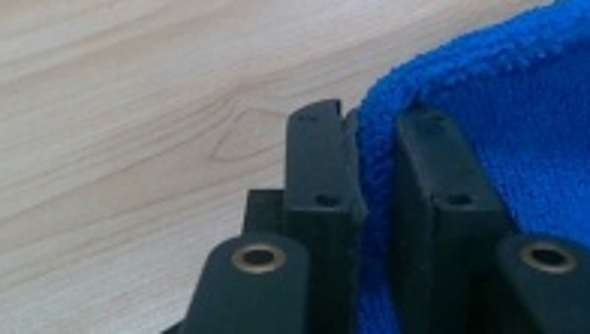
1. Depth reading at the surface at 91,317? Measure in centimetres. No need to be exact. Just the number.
17
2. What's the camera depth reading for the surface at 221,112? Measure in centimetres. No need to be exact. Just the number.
20
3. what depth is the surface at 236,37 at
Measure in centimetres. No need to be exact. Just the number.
21
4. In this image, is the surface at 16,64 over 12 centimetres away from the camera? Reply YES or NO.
YES
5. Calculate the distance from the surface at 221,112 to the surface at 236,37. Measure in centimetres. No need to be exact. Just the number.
3
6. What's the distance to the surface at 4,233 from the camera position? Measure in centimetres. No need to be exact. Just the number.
18
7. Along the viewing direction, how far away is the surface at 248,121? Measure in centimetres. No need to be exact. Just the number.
20
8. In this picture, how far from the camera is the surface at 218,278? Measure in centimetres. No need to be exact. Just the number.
7
